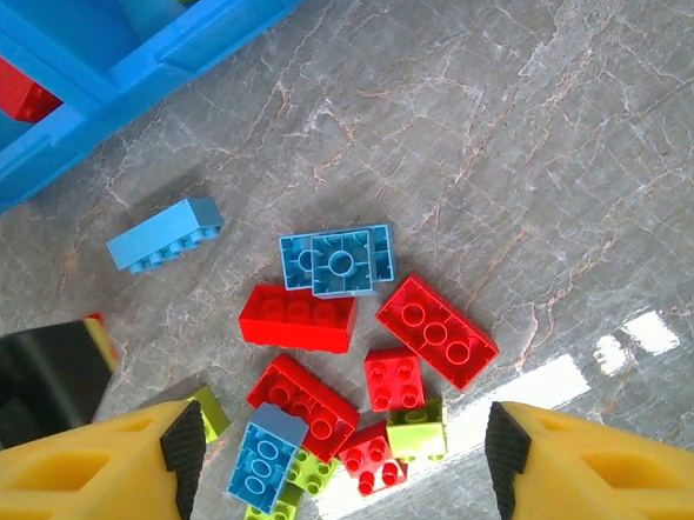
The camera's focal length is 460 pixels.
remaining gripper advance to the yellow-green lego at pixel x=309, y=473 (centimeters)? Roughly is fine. 13 cm
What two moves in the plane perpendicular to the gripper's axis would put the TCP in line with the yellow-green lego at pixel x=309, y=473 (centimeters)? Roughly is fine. left by 2 cm, down by 19 cm
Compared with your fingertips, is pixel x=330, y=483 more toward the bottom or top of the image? bottom
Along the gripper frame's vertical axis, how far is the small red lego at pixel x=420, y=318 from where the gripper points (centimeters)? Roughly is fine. down by 8 cm
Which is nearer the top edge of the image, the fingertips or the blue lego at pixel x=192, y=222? the blue lego at pixel x=192, y=222
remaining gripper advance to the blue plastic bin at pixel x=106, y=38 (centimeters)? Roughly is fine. 22 cm
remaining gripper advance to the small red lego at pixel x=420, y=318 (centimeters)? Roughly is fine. 15 cm
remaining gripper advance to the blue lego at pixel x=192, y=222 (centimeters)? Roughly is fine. 18 cm
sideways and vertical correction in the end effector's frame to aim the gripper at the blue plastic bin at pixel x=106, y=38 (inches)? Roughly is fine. left by 5 in, up by 3 in
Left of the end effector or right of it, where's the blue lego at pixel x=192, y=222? left
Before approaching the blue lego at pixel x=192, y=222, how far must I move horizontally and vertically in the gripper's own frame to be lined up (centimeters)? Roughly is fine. left by 9 cm, down by 3 cm
